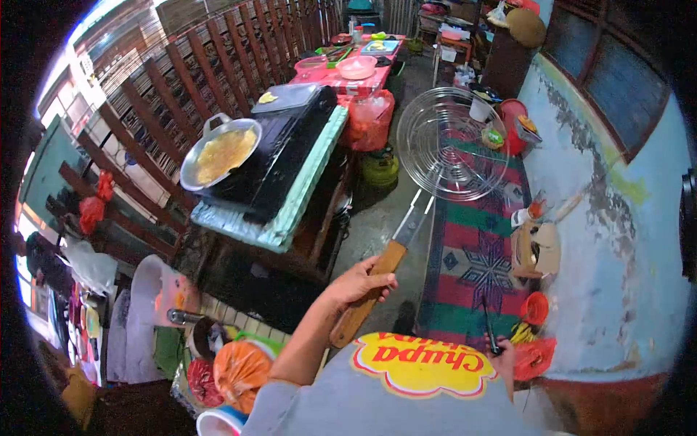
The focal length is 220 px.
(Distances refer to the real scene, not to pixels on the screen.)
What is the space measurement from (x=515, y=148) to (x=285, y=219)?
193.7 cm

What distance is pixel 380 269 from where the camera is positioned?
1.221 feet

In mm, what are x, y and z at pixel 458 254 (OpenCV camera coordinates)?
(637, 175, 1296)

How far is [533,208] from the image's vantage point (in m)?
1.142

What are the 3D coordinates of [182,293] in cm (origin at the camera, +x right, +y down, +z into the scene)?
(-75.4, 28.8, 71.5)

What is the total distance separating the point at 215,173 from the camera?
0.606 meters

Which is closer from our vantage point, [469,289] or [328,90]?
[328,90]

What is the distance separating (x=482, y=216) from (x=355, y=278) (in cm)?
139.1

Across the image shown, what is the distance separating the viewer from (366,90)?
3.330ft

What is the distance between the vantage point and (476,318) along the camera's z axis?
106.1 cm

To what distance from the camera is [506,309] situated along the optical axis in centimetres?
102.8

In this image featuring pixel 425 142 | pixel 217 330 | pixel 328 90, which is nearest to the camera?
pixel 425 142

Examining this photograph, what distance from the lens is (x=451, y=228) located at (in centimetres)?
138.9

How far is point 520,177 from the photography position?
1.510 m

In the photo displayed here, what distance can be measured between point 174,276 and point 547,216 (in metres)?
2.018

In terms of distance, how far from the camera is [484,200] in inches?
57.70

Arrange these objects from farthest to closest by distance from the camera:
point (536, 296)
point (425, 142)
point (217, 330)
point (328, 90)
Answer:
point (536, 296) > point (328, 90) > point (217, 330) > point (425, 142)

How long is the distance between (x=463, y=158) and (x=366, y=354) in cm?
46.0

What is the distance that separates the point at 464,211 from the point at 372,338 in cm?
138.5

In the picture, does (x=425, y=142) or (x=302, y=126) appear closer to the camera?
(x=425, y=142)

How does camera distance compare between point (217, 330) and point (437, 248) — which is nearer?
point (217, 330)

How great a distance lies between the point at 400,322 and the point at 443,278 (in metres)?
0.363

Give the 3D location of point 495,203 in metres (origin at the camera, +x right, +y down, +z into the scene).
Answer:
(1.041, -0.170, 1.446)
